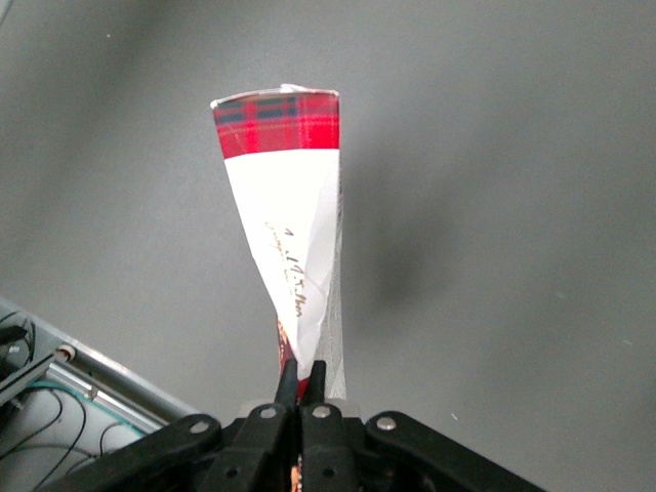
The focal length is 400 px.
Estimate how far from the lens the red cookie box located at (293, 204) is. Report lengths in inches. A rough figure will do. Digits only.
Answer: 6
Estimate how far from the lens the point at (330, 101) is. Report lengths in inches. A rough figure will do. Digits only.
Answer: 6
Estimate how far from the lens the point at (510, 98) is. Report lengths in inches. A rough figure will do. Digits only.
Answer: 17
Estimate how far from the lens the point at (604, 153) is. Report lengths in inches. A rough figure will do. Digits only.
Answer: 17
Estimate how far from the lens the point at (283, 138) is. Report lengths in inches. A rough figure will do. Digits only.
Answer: 6
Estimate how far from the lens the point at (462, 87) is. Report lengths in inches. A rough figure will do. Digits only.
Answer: 17
